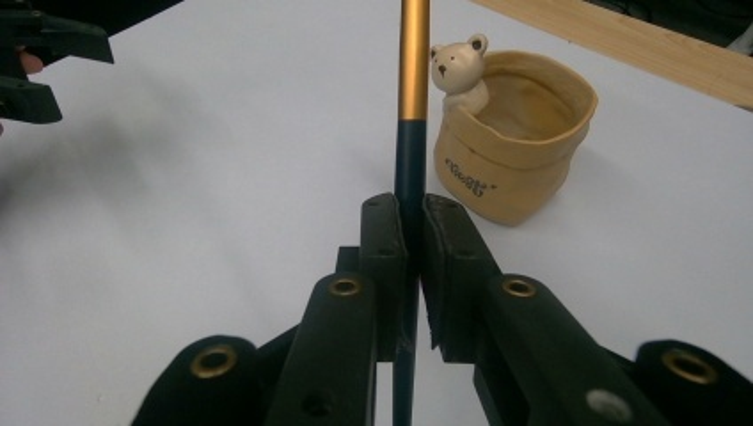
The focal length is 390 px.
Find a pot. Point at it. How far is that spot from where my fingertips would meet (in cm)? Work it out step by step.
Where the fingertips would meet: pixel (406, 235), depth ≈ 11.2 cm
Pot: pixel (517, 149), depth ≈ 18.9 cm
Ahead = object depth - fingertip depth = 18.9 - 11.2 = 7.7 cm
Right of the fingertips ≈ 6.1 cm
Down from the fingertips ≈ -3.7 cm
Total distance = √(ahead² + right² + down²) = √(7.7² + 6.1² + (-3.7)²) = 10.5 cm
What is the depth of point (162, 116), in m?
0.35
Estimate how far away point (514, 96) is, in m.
0.25
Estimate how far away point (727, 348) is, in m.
0.19
